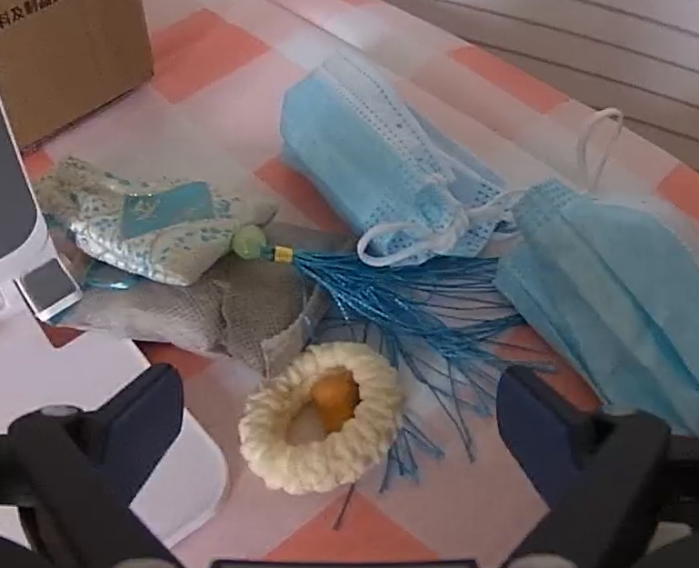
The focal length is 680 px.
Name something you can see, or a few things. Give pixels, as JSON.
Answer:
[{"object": "cream ring", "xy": [322, 417]}]

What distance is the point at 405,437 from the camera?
18.5cm

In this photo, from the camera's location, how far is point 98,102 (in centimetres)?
26.0

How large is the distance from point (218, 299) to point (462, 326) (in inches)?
2.86

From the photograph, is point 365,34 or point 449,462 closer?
point 449,462

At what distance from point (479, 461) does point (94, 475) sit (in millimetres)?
122

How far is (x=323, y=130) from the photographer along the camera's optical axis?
0.223 metres

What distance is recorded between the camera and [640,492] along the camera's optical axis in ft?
0.258

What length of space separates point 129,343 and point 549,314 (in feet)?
0.396

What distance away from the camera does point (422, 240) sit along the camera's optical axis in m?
0.199

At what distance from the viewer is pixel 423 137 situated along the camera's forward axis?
0.662ft

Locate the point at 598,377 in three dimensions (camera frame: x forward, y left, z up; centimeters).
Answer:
(16.9, -6.5, -2.5)

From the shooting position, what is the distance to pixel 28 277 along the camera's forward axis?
7.40 inches

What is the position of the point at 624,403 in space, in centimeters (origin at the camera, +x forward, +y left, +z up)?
(16.6, -7.2, -3.2)

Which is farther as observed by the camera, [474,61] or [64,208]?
[474,61]

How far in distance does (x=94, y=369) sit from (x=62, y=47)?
0.413 feet

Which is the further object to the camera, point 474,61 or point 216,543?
point 474,61

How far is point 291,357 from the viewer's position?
186 mm
